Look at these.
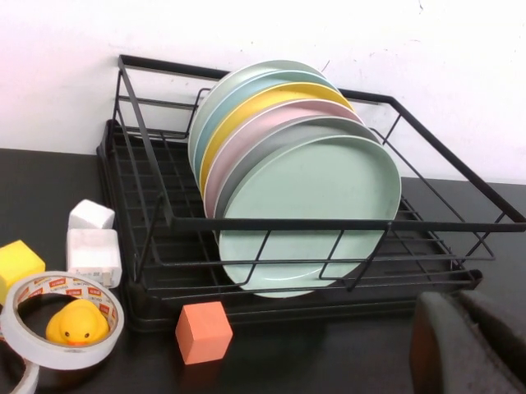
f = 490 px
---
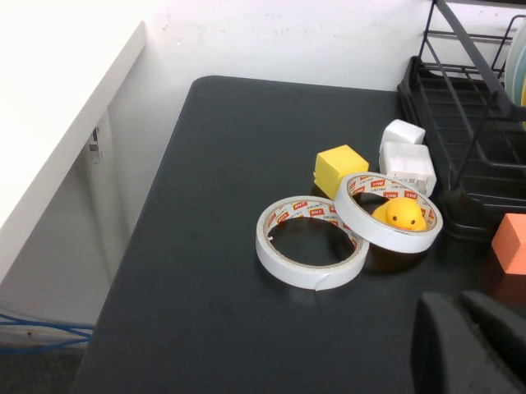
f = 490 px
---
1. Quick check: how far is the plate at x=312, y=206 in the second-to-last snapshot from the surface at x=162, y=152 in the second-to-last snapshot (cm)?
Close to 25.5 cm.
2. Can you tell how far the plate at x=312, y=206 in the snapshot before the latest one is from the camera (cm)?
I'd say 50.7 cm.
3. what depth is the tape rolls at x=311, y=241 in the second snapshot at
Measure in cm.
Somewhere near 43.5 cm.
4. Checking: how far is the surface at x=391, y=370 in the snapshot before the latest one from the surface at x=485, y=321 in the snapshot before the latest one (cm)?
roughly 44.8 cm
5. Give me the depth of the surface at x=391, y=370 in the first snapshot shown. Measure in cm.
It's roughly 50.7 cm from the lens.
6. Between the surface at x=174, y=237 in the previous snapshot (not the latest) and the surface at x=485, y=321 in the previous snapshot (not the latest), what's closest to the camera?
The surface at x=485, y=321 in the previous snapshot (not the latest) is nearer the lens.
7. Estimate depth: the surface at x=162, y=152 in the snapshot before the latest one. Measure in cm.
It's about 66.7 cm away.
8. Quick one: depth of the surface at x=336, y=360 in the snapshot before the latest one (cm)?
Maybe 49.4 cm.
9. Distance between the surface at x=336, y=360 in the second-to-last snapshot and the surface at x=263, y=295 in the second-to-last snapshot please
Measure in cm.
Approximately 9.7 cm.
